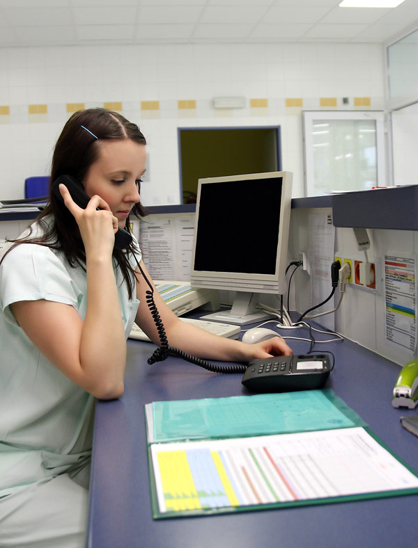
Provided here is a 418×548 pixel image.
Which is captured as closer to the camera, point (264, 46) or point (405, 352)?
point (405, 352)

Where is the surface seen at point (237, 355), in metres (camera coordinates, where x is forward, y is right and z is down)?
(1.22, 0.07, 0.19)

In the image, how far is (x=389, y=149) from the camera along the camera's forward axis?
5.80 m

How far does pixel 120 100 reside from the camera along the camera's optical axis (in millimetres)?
5383

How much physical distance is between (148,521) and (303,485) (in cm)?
20

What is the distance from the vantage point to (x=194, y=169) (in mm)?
7949

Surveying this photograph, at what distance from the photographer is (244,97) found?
18.2 feet

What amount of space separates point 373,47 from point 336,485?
609 centimetres

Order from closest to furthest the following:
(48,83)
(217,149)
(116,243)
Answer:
(116,243), (48,83), (217,149)

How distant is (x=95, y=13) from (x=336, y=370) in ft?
14.5

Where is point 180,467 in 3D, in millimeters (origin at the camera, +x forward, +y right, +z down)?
(702, -40, 267)

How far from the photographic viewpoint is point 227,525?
1.88ft

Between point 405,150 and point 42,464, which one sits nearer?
point 42,464

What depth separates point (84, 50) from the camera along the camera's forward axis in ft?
17.4

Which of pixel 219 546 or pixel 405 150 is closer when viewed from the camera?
pixel 219 546

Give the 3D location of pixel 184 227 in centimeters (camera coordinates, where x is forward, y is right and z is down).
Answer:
(204, -10, -19)

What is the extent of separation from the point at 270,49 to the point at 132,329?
193 inches

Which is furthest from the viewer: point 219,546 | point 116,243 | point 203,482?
point 116,243

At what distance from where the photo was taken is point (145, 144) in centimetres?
119

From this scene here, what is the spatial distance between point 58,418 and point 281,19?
4766mm

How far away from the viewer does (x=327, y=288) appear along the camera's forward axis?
5.17 feet

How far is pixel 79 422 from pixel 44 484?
0.18 metres

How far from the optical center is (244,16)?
477 centimetres
